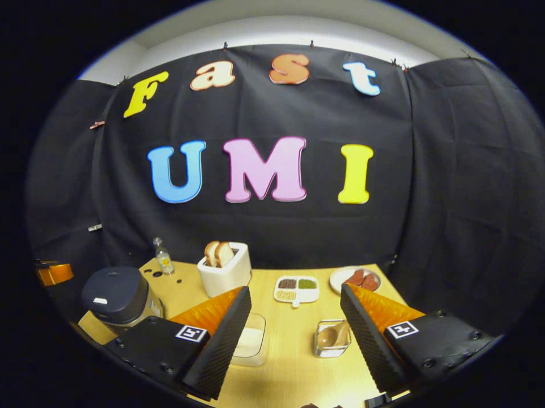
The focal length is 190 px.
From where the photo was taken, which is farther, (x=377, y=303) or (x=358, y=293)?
(x=358, y=293)

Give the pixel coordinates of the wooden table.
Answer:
[292,374]

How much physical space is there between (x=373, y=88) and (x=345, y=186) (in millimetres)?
685

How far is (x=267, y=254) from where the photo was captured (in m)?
0.84

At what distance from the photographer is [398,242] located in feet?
2.75

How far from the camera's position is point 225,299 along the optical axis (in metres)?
0.11

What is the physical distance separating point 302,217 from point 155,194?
733 millimetres

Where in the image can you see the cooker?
(118, 294)

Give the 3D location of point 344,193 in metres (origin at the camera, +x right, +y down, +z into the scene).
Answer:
(0.331, -0.056, 0.788)

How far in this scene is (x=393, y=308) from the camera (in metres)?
0.08

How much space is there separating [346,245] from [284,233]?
0.33 meters

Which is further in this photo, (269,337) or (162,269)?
(162,269)

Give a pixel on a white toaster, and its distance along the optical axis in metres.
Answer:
(223, 272), 0.501 metres

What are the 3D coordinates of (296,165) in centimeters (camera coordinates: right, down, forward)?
(9.9, -19.1, 76.6)

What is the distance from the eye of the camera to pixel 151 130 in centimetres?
68.0

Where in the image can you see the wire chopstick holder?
(331, 345)

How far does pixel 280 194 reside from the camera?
78.9 cm

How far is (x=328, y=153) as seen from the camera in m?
0.76

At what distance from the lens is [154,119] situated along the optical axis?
0.67m

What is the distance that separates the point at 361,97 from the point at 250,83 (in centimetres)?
56.5

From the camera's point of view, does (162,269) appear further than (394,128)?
No

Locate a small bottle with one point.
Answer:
[161, 258]
